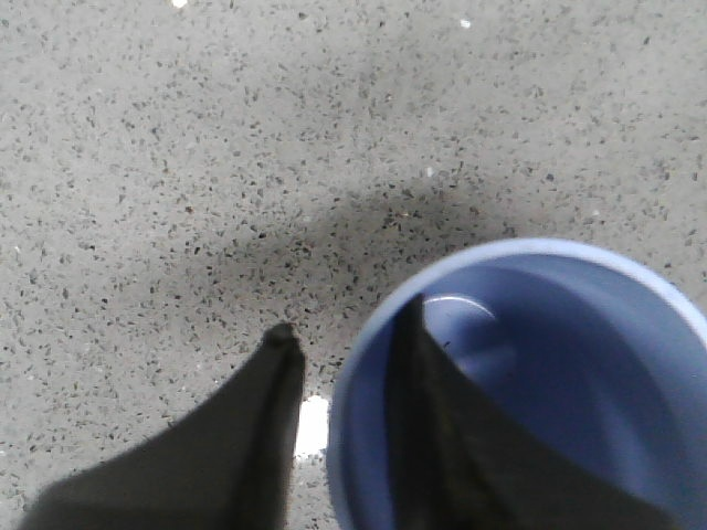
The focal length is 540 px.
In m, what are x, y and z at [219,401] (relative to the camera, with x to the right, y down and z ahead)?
(-0.021, 0.025, 0.085)

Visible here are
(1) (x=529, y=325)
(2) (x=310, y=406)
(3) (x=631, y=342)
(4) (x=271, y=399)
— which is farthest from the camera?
(2) (x=310, y=406)

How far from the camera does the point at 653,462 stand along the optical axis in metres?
0.121

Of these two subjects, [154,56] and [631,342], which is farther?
[154,56]

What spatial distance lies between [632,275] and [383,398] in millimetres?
61

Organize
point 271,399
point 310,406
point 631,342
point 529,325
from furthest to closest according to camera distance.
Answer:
point 310,406
point 529,325
point 631,342
point 271,399

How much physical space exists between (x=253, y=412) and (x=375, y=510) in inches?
2.18

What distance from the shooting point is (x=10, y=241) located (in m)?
0.211

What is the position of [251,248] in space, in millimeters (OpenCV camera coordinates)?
(-40, 3, 209)

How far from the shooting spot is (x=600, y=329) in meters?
0.137

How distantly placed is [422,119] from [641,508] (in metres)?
0.169

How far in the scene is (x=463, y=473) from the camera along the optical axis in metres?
0.073

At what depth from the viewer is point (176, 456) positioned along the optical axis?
6.8 cm

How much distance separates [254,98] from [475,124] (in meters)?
0.087

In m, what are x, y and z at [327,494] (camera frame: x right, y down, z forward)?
(-0.010, 0.094, 0.203)

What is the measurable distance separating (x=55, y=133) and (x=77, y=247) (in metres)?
0.046

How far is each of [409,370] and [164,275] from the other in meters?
0.133

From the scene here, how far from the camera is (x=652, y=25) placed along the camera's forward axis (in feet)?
0.696

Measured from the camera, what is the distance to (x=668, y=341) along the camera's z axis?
11.3 centimetres

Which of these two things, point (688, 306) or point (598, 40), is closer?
point (688, 306)

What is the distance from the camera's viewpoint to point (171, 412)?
0.674 ft

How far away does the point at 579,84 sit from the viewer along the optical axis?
211 millimetres

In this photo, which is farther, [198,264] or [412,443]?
[198,264]
